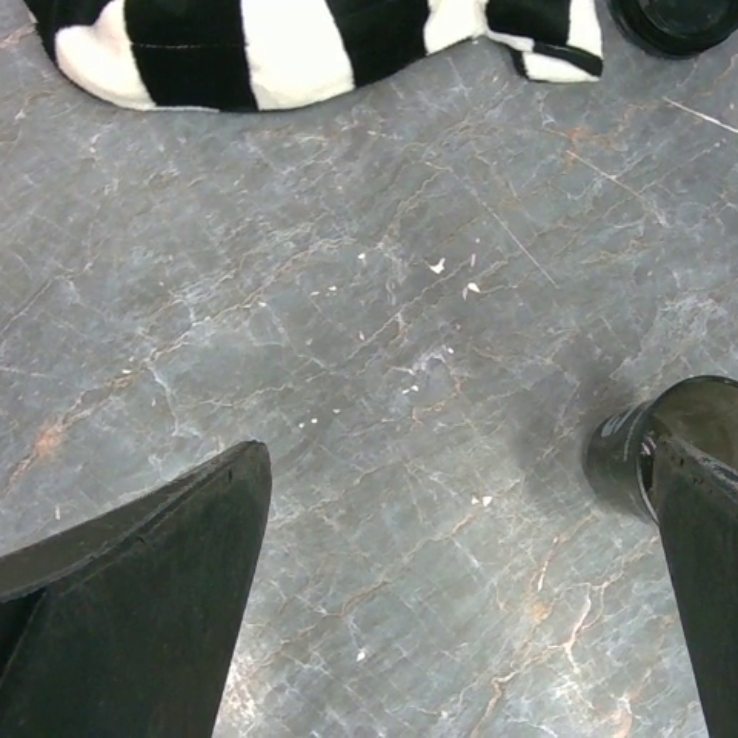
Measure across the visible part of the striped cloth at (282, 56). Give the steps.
Actual size: about 32.1 cm
Opposite edges: (49, 56), (600, 56)
Size in the image = 600 - 49 = 551 px
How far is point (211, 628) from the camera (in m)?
0.114
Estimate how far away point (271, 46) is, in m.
0.351
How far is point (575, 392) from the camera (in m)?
0.419
